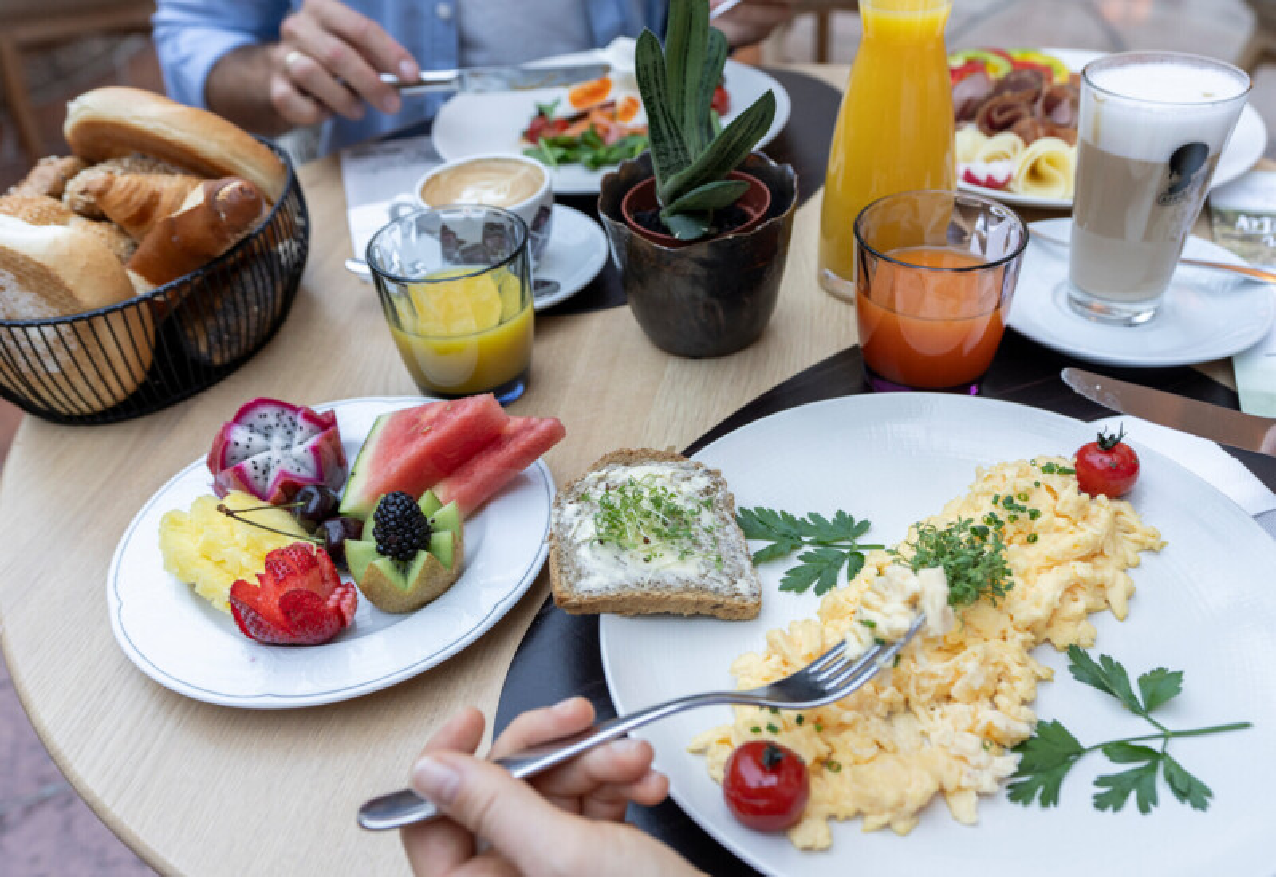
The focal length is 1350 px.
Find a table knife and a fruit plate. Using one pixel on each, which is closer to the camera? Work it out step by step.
Table knife: at (496, 78), depth ≈ 90.2 cm
Fruit plate: at (362, 646), depth ≈ 52.5 cm
Comparison: 52.5 < 90.2
Closer to the camera: fruit plate
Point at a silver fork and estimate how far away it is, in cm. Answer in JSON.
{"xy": [551, 755], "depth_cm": 44.7}
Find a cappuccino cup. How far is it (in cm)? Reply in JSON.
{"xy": [1144, 173], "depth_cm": 64.0}
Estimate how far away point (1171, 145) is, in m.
0.63
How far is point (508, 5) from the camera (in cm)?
102.9
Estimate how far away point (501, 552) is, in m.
0.56
